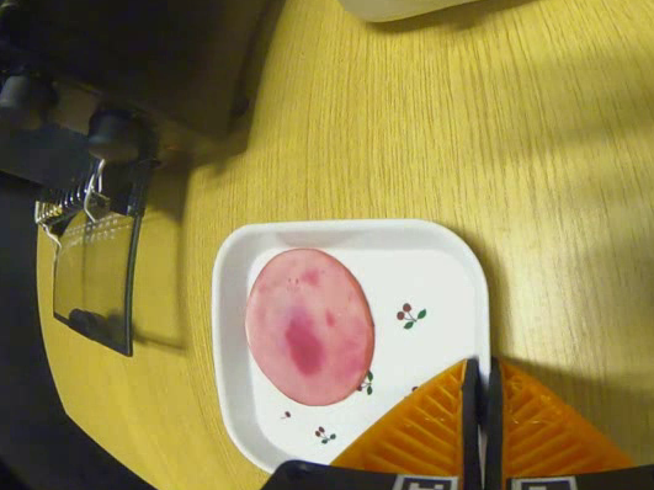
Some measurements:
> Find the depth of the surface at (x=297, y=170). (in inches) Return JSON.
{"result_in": 8.4}
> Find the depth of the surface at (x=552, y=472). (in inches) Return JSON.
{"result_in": 2.8}
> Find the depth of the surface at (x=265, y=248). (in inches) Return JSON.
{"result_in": 8.2}
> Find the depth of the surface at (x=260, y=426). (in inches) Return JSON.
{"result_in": 7.9}
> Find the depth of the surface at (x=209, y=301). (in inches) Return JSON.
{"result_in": 9.7}
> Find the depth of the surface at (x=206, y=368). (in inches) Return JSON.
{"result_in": 9.6}
